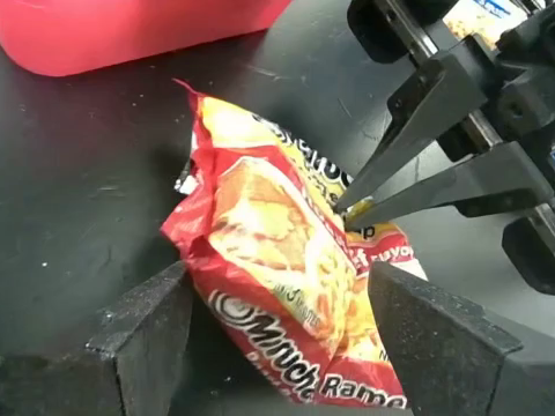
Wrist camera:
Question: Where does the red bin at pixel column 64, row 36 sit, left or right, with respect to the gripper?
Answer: left

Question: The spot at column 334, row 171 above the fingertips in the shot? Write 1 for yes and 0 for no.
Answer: 1

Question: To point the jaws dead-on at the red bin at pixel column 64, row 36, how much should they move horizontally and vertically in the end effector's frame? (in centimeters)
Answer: 8.5 to the left / 7.1 up

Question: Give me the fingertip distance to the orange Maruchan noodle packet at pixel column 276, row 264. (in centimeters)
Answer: 0.6

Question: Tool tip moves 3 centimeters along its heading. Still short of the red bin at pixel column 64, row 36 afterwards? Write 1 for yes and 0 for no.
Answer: 1

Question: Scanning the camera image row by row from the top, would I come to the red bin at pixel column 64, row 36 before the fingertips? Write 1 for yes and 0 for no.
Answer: 1

